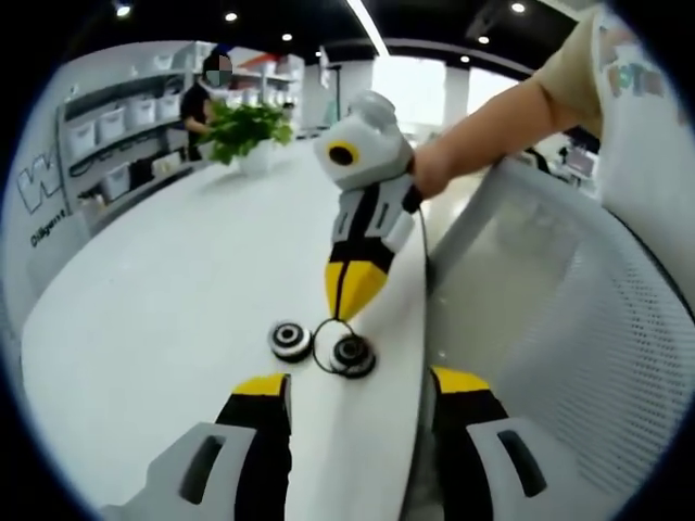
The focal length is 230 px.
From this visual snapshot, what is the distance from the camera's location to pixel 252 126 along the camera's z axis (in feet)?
1.991

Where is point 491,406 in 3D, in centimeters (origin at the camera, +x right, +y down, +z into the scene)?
(5.2, 5.4, 6.6)

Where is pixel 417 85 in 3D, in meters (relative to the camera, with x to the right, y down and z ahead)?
(1.218, -3.614, 3.414)

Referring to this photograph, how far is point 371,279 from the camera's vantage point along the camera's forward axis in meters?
0.173

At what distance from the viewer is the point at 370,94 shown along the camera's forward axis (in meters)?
0.157

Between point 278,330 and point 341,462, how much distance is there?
137 mm

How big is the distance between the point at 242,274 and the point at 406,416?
27.8cm

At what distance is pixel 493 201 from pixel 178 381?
42.0 centimetres

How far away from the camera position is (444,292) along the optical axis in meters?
0.301

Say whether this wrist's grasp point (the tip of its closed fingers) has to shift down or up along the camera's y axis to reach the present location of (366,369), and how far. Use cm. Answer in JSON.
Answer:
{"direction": "down", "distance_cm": 3.1}

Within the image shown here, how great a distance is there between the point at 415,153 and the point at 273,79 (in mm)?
3688

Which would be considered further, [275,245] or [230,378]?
[275,245]

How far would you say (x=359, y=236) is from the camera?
206 millimetres

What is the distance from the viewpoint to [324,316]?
0.828 ft

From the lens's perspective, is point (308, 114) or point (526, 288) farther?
point (308, 114)

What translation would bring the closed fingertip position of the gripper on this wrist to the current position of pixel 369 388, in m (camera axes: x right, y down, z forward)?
(0.009, 0.049, 0.071)

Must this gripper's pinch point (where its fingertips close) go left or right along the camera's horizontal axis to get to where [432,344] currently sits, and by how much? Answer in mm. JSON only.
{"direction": "right", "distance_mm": 90}

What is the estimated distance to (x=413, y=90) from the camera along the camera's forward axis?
349.9 centimetres

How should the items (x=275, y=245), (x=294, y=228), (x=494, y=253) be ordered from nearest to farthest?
(x=494, y=253) < (x=275, y=245) < (x=294, y=228)

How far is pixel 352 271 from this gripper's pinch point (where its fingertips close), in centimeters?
8.2

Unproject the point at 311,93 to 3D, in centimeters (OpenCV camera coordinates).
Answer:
(-88.7, -342.8, 356.4)

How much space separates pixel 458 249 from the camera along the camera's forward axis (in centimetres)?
29.8

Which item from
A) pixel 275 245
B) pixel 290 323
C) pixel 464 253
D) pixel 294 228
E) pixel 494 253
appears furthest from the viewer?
pixel 294 228

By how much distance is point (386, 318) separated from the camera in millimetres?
251

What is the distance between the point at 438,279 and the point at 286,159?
0.948 metres

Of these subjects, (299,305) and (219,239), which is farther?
(219,239)

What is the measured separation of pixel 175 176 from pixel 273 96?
195.1 cm
